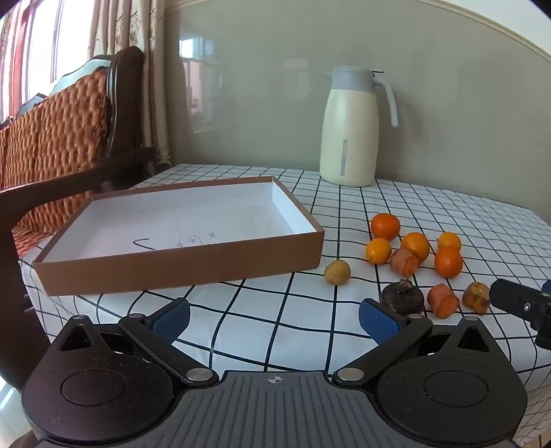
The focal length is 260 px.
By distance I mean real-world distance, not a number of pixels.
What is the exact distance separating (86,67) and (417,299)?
1.049 metres

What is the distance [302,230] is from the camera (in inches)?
12.52

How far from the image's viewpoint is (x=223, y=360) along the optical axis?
0.177 meters

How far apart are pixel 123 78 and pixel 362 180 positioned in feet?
2.280

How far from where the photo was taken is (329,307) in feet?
0.747

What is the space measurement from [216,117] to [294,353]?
2.241ft

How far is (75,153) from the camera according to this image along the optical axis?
56.6 cm

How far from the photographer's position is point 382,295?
220mm

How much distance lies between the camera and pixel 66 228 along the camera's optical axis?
0.885ft

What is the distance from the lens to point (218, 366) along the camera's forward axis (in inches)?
6.78

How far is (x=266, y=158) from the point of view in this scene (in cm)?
69.6

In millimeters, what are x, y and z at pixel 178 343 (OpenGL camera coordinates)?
(-79, -86, -188)

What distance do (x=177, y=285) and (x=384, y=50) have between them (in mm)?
694

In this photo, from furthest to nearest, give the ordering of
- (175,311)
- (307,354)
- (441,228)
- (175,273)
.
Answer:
(441,228) > (175,273) > (307,354) > (175,311)

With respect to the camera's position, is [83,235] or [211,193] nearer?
[83,235]

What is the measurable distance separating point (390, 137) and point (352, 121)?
180mm

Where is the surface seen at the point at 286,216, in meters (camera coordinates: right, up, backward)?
(0.015, 0.032, -0.383)

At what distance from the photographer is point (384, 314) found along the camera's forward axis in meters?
0.106

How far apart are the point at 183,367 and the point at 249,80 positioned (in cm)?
71.8

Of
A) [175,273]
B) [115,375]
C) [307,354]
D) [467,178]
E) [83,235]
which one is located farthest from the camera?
[467,178]

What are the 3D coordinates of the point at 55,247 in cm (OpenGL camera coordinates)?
(-27.5, -1.1, -23.4)

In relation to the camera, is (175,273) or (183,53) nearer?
(175,273)

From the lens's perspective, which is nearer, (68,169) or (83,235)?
(83,235)
